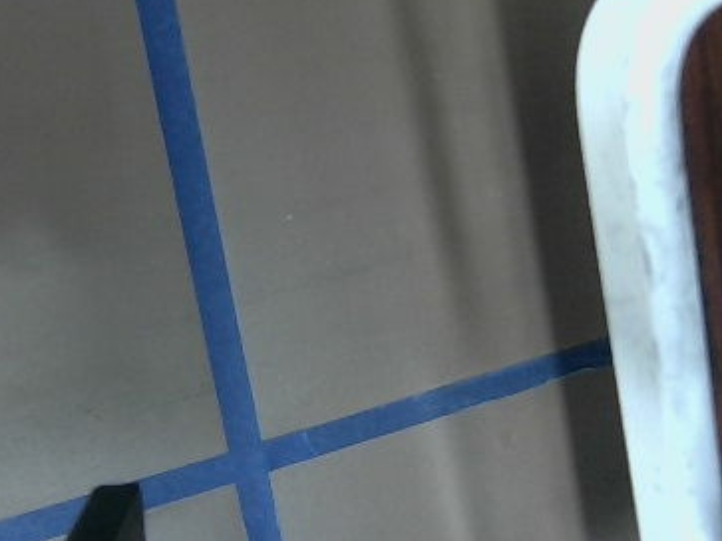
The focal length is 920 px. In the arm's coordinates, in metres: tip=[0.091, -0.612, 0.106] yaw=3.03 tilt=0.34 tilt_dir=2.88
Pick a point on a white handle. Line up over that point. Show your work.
White handle: pixel (649, 14)
Spot straight below the gripper: (266, 312)
Gap right in the picture ~ 0.023 m
Gap up in the picture ~ 0.082 m
Picture right, in the arm's axes = (cos(yaw), sin(yaw)) = (cos(3.03), sin(3.03)) = (-0.994, 0.111)
Picture up, in the arm's axes = (-sin(yaw), cos(yaw)) = (-0.111, -0.994)
Move = gap right * picture right + gap up * picture up = 0.023 * (-0.994, 0.111) + 0.082 * (-0.111, -0.994) = (-0.032, -0.079) m
New position = tip + move = (0.091, -0.612) + (-0.032, -0.079) = (0.059, -0.691) m
Distance to move = sqrt((-0.032)**2 + (-0.079)**2) = 0.085 m
Already lined up (within 0.02 m)? 0.085 >= 0.02, so no
